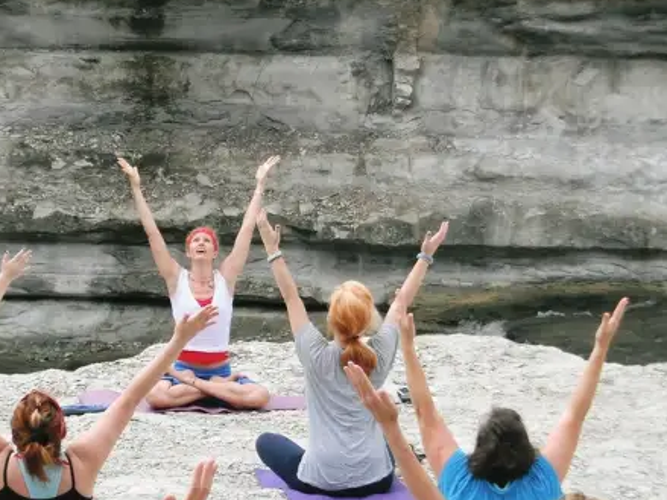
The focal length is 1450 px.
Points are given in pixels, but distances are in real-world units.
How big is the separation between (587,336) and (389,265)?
5.84ft

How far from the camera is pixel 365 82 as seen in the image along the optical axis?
1320 cm

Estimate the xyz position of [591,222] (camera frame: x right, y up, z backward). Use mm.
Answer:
(2231, 234, -12829)

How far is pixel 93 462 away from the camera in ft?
15.5

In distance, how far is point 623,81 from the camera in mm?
13076

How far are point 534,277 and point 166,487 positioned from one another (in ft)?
19.9

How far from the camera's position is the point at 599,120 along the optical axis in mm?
13081

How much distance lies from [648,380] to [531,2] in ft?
13.5

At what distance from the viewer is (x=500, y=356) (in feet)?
36.2

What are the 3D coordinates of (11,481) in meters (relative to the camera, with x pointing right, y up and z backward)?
(-1.04, -0.75, -4.64)

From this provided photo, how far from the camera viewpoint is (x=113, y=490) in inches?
288

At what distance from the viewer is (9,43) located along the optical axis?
498 inches

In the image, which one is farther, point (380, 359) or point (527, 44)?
point (527, 44)

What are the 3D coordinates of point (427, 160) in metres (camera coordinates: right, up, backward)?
(0.82, 0.79, -12.92)

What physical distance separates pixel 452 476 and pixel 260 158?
27.2 feet

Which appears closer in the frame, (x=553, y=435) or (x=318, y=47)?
(x=553, y=435)

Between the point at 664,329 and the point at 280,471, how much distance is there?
6111mm

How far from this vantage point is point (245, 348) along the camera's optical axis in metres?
10.9

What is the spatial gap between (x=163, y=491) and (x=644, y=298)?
652 centimetres

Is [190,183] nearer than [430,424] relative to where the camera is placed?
No

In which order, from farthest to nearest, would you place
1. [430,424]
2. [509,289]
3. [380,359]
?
[509,289]
[380,359]
[430,424]

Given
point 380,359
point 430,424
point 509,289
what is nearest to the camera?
point 430,424

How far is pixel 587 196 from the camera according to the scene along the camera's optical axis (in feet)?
42.5
